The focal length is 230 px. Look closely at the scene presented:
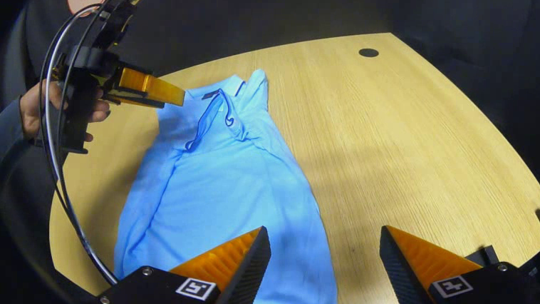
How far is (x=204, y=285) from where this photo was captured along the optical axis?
0.08 m

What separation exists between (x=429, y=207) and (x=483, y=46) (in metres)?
0.61

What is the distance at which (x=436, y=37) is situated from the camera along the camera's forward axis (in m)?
0.47

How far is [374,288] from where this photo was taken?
184 mm

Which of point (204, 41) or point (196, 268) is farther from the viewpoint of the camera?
point (204, 41)

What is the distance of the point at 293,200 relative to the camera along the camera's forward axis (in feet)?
0.91

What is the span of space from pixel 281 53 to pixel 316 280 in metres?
0.59

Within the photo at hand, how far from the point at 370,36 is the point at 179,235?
740 mm

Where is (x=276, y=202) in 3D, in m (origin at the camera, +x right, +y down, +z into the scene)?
(0.007, 0.072, 0.282)

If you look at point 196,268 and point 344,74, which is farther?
point 344,74

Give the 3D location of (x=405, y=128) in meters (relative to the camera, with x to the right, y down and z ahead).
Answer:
(0.212, -0.041, 0.313)

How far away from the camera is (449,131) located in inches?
11.19

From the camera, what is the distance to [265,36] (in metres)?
0.57

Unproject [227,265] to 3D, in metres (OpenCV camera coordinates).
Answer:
(-0.025, 0.066, 0.103)

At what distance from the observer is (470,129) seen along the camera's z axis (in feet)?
0.90

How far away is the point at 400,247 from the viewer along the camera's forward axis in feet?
0.34

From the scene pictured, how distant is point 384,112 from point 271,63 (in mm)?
326

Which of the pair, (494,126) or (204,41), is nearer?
(494,126)

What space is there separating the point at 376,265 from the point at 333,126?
242 mm

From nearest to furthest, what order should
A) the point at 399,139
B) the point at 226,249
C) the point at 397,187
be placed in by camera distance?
the point at 226,249 → the point at 397,187 → the point at 399,139

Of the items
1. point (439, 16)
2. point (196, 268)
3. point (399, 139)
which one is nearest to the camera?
point (196, 268)

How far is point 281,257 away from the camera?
9.16 inches

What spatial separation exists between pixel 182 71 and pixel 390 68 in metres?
0.59
